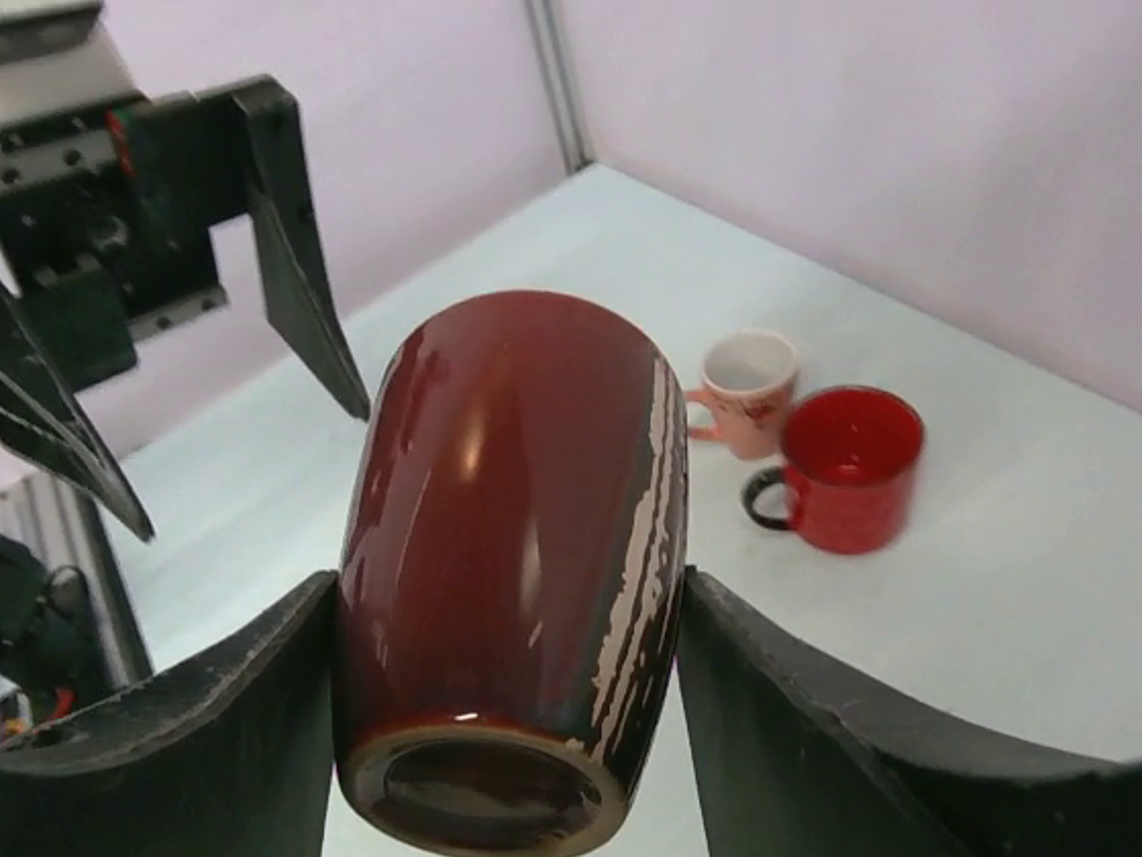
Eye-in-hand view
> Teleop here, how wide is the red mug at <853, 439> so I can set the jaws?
8.6 cm
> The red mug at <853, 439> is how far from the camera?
55.7 cm
